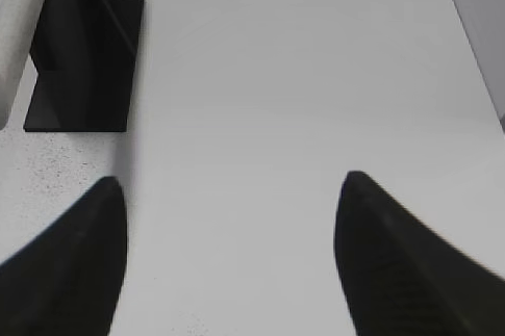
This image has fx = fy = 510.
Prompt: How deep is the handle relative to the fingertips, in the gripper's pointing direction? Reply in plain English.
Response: Close to 145 mm.

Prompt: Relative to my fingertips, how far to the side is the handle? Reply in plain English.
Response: 110 mm left, roughly.

